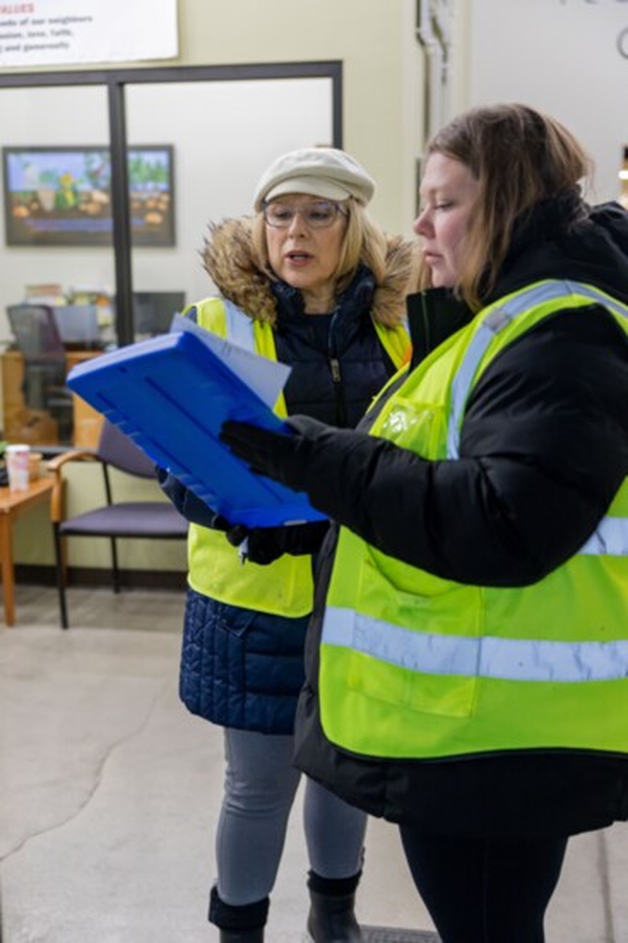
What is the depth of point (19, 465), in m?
4.289
